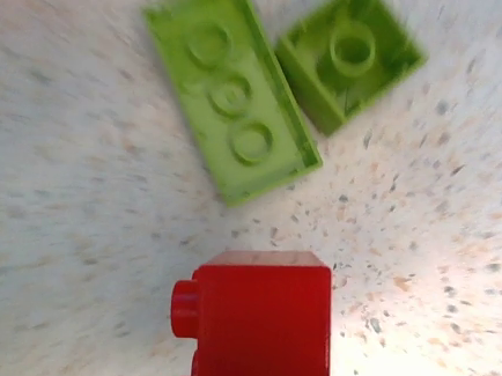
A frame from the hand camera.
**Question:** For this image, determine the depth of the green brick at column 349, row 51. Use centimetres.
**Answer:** 13.2 cm.

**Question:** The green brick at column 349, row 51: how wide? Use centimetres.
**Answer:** 3.5 cm.

